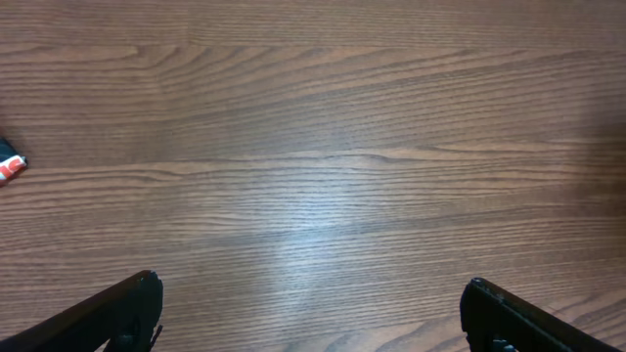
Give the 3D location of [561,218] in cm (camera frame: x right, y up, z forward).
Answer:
(25.9, -4.3, 32.9)

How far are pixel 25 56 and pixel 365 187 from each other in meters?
0.335

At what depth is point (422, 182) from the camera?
315 millimetres

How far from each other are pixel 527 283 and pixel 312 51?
0.316 m

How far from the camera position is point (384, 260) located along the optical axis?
0.287 metres

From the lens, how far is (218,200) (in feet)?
0.913

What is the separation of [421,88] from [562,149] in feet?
0.579

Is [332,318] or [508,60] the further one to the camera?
[508,60]

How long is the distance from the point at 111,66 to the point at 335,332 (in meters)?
0.317

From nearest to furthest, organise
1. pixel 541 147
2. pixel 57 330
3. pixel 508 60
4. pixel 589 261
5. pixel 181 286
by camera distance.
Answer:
pixel 57 330
pixel 181 286
pixel 589 261
pixel 541 147
pixel 508 60

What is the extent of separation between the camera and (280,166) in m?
0.296

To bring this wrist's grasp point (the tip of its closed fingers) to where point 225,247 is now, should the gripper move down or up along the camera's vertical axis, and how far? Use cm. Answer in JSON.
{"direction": "down", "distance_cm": 2.6}

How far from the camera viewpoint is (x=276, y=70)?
1.066ft

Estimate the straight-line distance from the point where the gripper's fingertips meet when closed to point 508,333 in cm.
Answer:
5.1

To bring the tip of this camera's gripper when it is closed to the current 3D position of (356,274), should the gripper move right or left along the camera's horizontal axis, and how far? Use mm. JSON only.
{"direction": "right", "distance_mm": 38}

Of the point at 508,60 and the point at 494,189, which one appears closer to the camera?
the point at 494,189

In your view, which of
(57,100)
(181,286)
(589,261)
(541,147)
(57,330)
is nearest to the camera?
(57,330)

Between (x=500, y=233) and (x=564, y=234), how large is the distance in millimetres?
75

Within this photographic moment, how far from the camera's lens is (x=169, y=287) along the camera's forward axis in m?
0.253

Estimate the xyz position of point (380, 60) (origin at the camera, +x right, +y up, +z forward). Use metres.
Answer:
(0.072, 0.129, 0.350)

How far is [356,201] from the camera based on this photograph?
11.75 inches

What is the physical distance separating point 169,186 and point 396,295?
0.220 meters

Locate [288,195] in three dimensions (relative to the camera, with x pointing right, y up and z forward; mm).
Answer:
(-24, -16, 290)

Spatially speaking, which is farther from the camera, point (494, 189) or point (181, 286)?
point (494, 189)

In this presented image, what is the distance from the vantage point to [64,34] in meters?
0.300

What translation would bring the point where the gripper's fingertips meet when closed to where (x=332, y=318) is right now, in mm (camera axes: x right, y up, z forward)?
(16, -85, 170)

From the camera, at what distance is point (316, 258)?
0.278 metres
